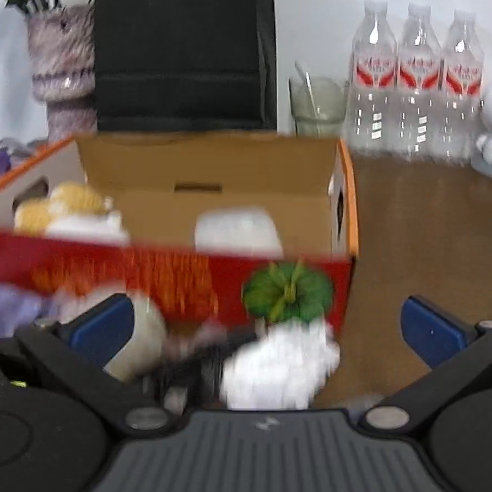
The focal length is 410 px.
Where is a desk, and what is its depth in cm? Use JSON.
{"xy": [487, 245], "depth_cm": 37.4}
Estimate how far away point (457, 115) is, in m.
0.537
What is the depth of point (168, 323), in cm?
28.4
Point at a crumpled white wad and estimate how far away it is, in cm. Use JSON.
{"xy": [278, 366], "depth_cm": 21.6}
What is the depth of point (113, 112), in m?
0.572
